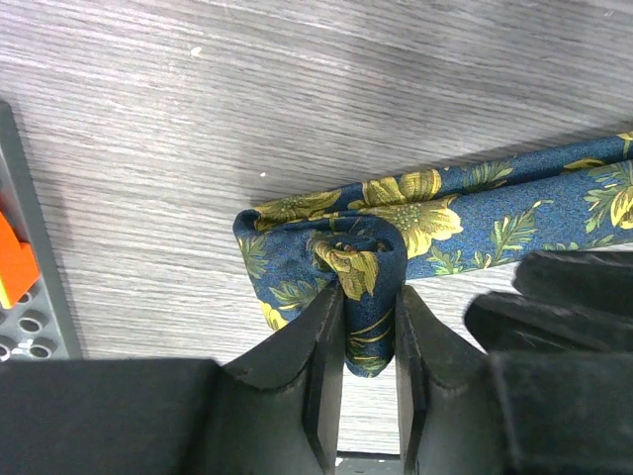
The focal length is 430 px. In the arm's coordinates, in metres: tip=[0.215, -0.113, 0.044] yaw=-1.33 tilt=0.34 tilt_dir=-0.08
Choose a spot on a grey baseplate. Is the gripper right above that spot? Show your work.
Grey baseplate: at (27, 332)
Going straight down, the gripper lands at: (367, 291)
Offset right in the picture ≈ -0.139 m
Offset up in the picture ≈ -0.030 m
Picture right, in the arm's axes = (cos(yaw), sin(yaw)) = (cos(-1.33), sin(-1.33)) = (0.238, -0.971)
Picture up, in the arm's axes = (-sin(yaw), cos(yaw)) = (0.971, 0.238)
Move = offset right × picture right + offset up × picture up = -0.139 × (0.238, -0.971) + (-0.030) × (0.971, 0.238) = (-0.062, 0.128) m
Target = tip + move = (0.215, -0.113) + (-0.062, 0.128) = (0.153, 0.015) m
Distance to move = √((-0.062)² + 0.128²) = 0.142 m
Lined up (within 0.02 m)? 0.142 ≥ 0.02, so no
